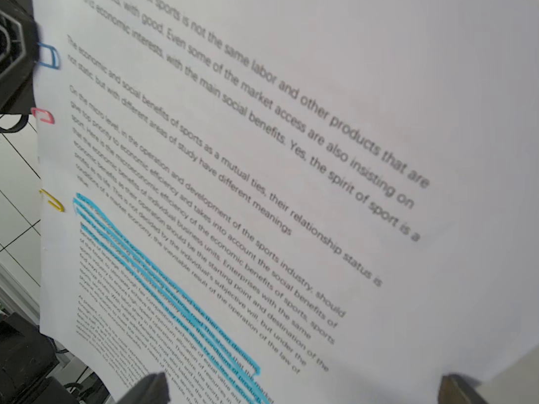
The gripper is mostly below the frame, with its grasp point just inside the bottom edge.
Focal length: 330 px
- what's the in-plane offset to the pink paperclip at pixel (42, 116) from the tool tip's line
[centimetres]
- 13.0 cm left; 5.0 cm up.
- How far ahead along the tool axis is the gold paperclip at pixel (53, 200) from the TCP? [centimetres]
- Approx. 10.3 cm.
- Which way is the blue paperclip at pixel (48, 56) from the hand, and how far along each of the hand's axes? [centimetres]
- 11.1 cm left; 7.6 cm up; 9.0 cm forward.
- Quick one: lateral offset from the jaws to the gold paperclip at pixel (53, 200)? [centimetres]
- 14.2 cm left.
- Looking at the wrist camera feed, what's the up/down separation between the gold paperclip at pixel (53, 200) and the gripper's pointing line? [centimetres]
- 0.5 cm up.
